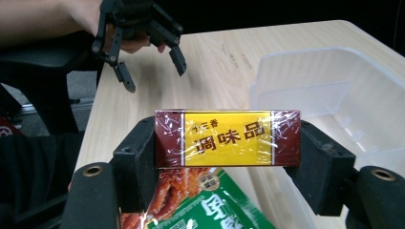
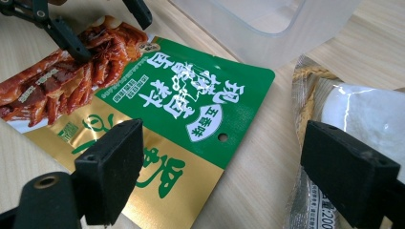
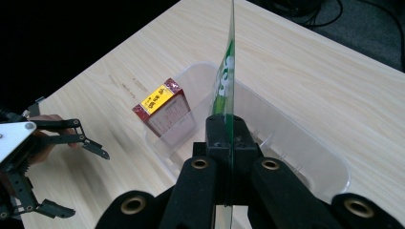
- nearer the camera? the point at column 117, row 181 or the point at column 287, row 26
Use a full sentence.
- In this photo, of the point at column 117, row 181 and the point at column 287, row 26, the one closer to the camera is the point at column 117, row 181.
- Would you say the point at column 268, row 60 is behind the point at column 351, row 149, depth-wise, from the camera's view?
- Yes
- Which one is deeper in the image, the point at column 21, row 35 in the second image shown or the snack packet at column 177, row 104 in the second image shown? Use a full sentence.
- Seen from the camera, of the snack packet at column 177, row 104 in the second image shown and the point at column 21, row 35 in the second image shown the further one is the point at column 21, row 35 in the second image shown.
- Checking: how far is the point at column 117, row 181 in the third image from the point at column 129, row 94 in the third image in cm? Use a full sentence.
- The vector from the point at column 117, row 181 in the third image to the point at column 129, row 94 in the third image has a length of 16.6 cm.
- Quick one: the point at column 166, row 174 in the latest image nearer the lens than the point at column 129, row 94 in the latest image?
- Yes
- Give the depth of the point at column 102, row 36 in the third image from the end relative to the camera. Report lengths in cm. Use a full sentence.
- The image puts the point at column 102, row 36 in the third image from the end at a depth of 26.2 cm.
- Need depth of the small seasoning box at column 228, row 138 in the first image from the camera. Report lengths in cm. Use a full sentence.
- The small seasoning box at column 228, row 138 in the first image appears at a camera distance of 8.4 cm.
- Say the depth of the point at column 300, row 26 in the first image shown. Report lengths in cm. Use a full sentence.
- The scene depth at the point at column 300, row 26 in the first image shown is 51.8 cm.
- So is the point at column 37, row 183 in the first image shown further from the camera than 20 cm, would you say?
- Yes
